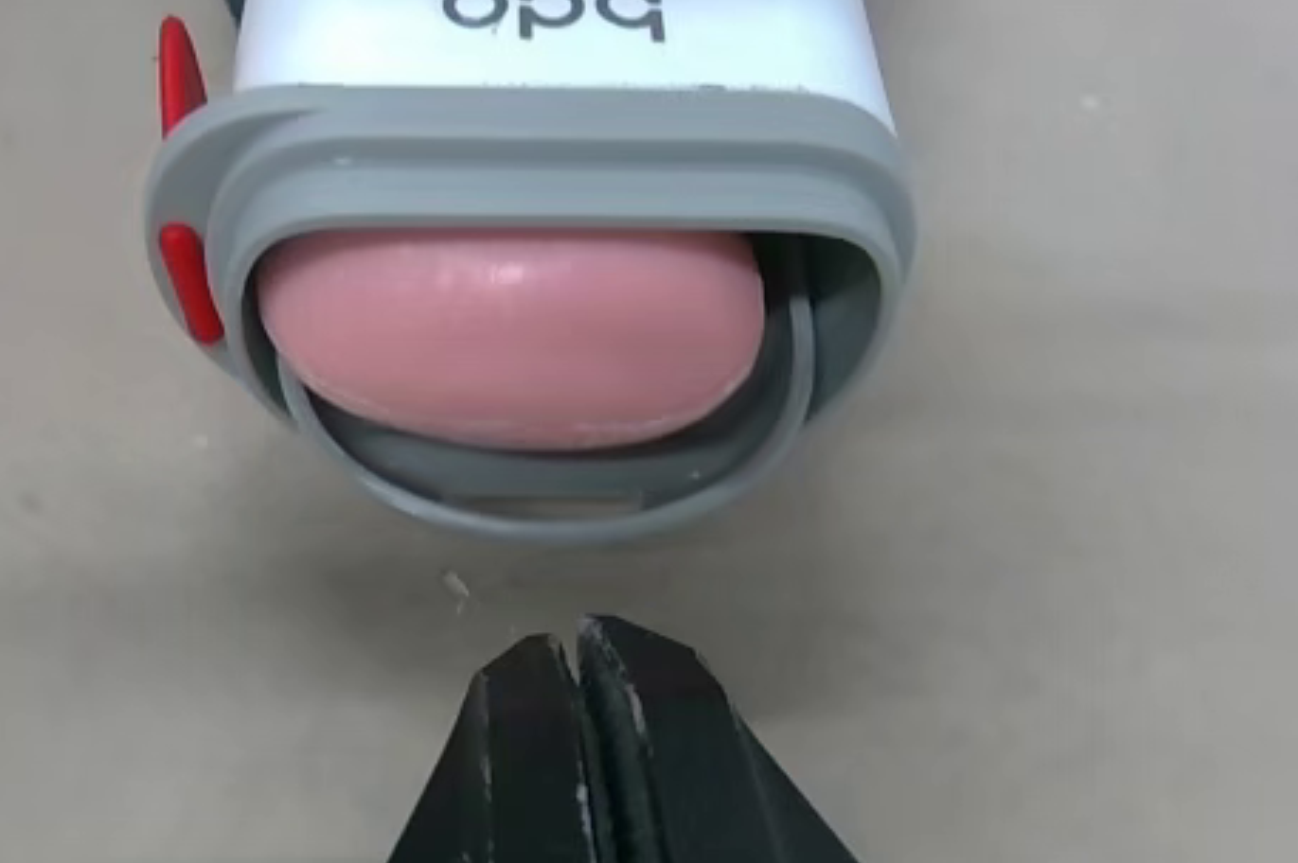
Query: Looking from the bottom of the picture upward, is the grey lid near (799, 171) seen later than the pink soap bar near (572, 342)?
Result: Yes
Query: Suppose the pink soap bar near (572, 342) leans over sideways onto the grey lid near (799, 171). Which side of the pink soap bar near (572, 342) should be propped, right or left, camera's view?
Result: Right
Query: Suppose someone at the camera is told the grey lid near (799, 171) is rightward of the pink soap bar near (572, 342). Were they told the truth?
Result: Yes
